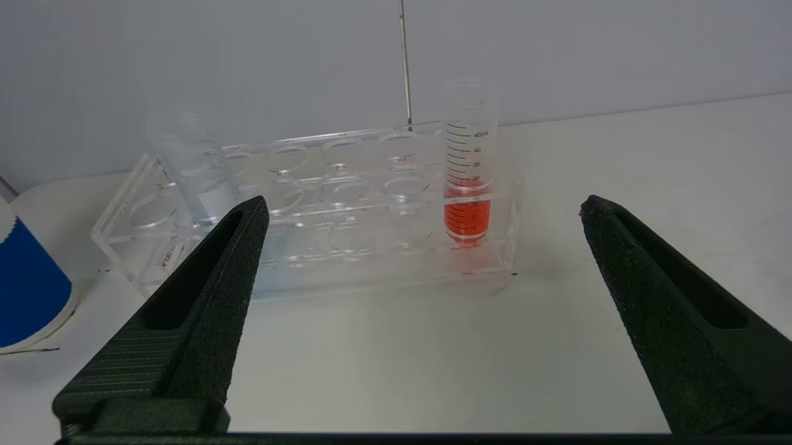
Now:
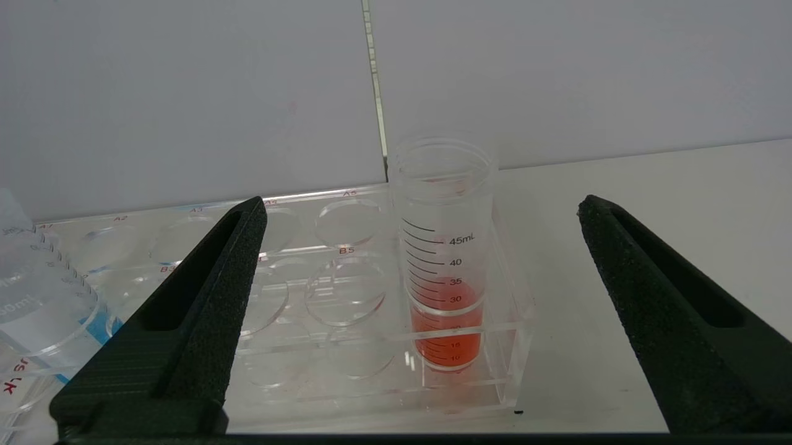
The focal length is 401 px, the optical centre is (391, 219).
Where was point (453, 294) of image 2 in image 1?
[474, 174]
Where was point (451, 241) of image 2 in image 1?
[475, 134]
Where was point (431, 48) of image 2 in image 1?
[446, 23]
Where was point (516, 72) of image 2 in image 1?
[510, 42]
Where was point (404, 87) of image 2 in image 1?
[425, 54]
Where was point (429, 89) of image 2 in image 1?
[444, 56]
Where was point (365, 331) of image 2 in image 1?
[404, 229]
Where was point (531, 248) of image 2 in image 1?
[521, 176]
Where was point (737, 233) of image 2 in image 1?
[673, 163]
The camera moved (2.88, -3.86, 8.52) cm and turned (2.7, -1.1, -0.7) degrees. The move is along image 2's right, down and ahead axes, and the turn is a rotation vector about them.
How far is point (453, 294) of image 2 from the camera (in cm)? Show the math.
Match in image 1: (474, 174)
Lens distortion: small
Corrected for the turn = (474, 174) rotated by (-2.7, 1.1, 0.7) degrees = (482, 194)
Parallax in y = 194 - 294 = -100 px
Pixels from centre = 194 - 219 = -25 px
Depth = (focal length * move down - pixels from centre * move ahead) / parallax = (401 * (-3.86) - (-25) * 8.52) / (-100) = (-1547.86 - (-213)) / (-100) = -1334.86 / (-100) = 13.3 cm
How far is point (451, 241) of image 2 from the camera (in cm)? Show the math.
Match in image 1: (475, 134)
Lens distortion: small
Corrected for the turn = (475, 134) rotated by (-2.7, 1.1, 0.7) degrees = (483, 154)
Parallax in y = 154 - 241 = -87 px
Pixels from centre = 154 - 219 = -65 px
Depth = (focal length * move down - pixels from centre * move ahead) / parallax = (401 * (-3.86) - (-65) * 8.52) / (-87) = (-1547.86 - (-553.8)) / (-87) = -994.06 / (-87) = 11.4 cm
